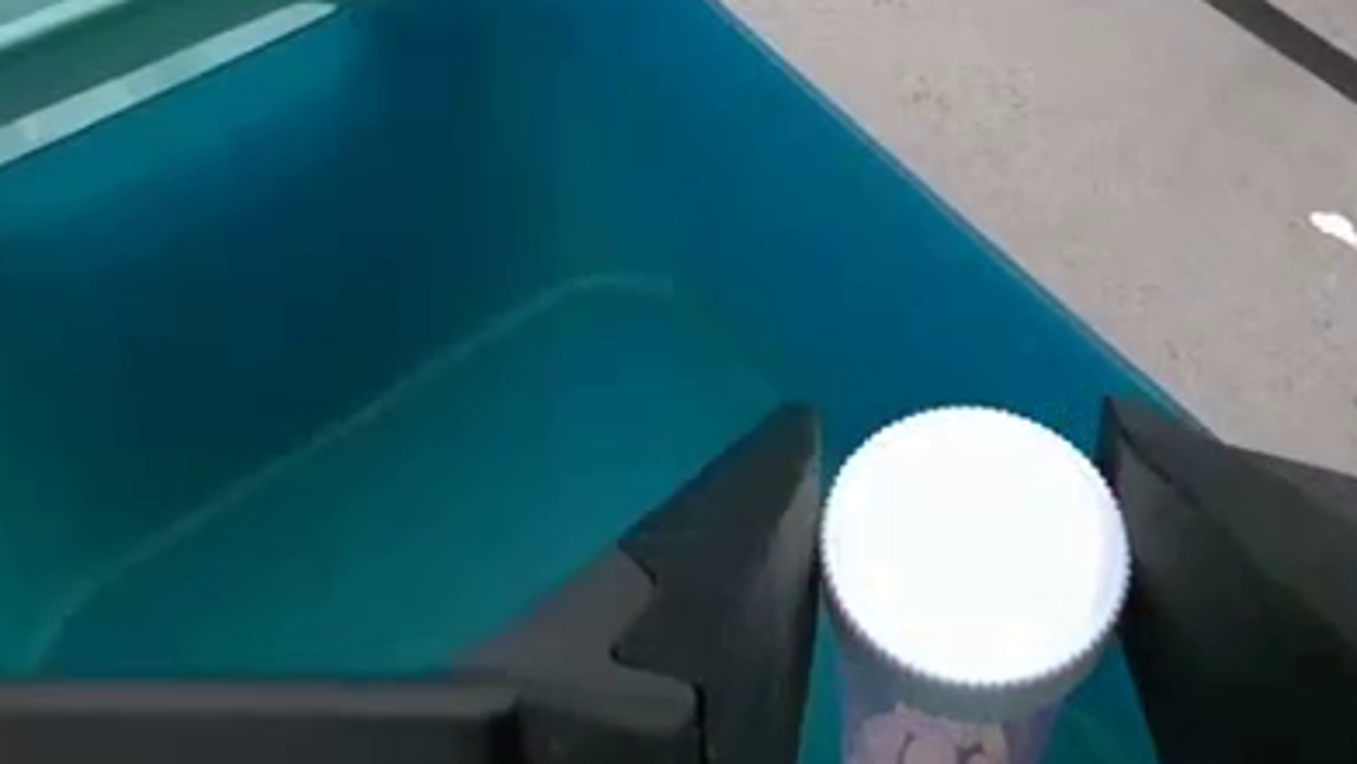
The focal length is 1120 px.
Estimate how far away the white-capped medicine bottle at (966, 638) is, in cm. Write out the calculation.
Actual size ≈ 2.2 cm
Endpoints: (834, 638), (1112, 638)
Apparent size = 1112 - 834 = 278 px
Distance from the camera = focal length × actual size / apparent size = 1120 × 2.2 / 278 = 8.9 cm
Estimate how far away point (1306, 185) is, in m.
1.337
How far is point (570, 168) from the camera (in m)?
0.176
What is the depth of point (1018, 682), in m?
0.086
